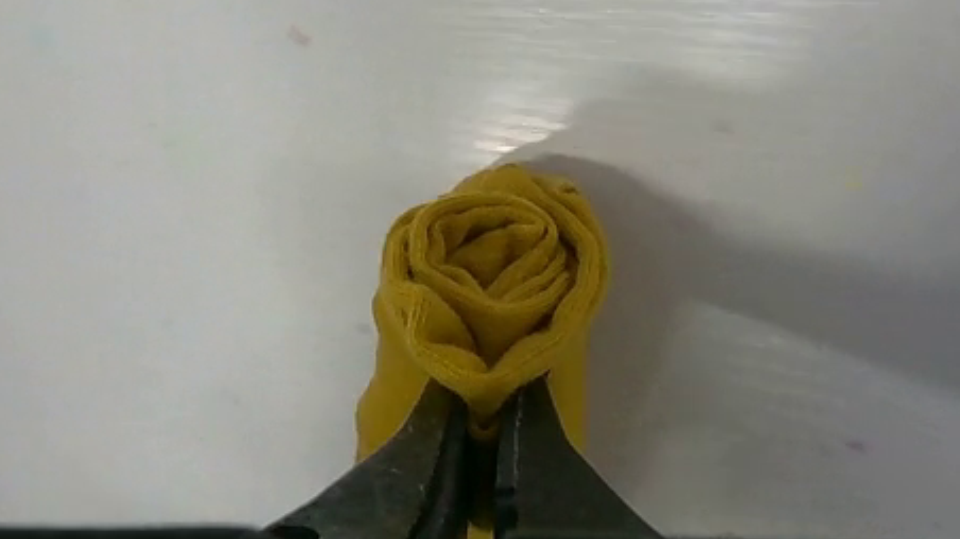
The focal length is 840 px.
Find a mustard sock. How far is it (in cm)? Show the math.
Pixel: (493, 279)
Endpoints: (374, 303), (585, 333)
Span in pixels = √((585 - 374)² + (333 - 303)²) = 213 px
True span ≈ 3.7 cm
Depth = focal length · true span / span in pixels = 840 · 3.7 / 213 = 14.6 cm
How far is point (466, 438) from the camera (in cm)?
10.5
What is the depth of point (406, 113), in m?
0.18
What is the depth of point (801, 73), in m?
0.13
